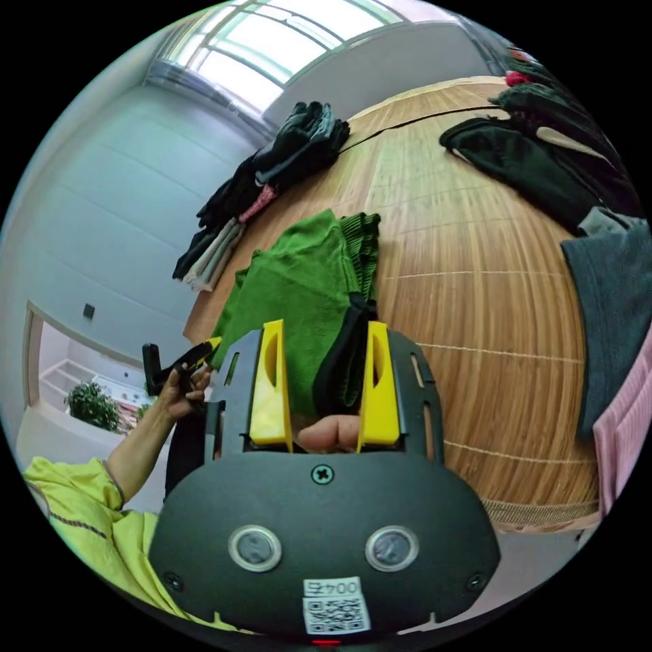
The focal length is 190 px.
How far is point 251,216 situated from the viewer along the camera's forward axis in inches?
35.02

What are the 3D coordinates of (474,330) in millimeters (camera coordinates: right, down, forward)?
(122, 0, 131)

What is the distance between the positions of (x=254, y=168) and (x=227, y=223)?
0.345 m

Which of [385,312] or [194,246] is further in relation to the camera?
[194,246]

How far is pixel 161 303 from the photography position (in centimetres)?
126.3

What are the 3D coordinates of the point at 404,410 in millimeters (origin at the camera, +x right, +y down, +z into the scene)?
(30, 31, 67)

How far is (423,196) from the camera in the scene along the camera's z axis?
0.215 m

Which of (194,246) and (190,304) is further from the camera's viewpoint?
(190,304)

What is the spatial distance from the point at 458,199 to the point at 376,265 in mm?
149

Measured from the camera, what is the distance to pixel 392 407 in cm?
6.9

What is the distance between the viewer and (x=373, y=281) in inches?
8.46

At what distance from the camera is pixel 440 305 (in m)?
0.159

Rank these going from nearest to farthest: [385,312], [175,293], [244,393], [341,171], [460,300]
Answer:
[244,393]
[460,300]
[385,312]
[341,171]
[175,293]

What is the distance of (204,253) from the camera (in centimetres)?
75.9

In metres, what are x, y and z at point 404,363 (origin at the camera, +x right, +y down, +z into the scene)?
(0.036, 0.015, 0.086)

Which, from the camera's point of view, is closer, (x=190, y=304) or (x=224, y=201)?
(x=224, y=201)

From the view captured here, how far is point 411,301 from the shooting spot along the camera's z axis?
18.0cm

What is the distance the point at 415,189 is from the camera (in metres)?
0.230

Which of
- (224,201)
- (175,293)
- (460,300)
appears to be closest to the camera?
(460,300)

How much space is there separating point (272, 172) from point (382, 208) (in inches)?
24.06

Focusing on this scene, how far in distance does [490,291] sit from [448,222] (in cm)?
10.6

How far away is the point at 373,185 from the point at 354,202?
0.052m

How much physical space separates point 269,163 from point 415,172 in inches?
23.85
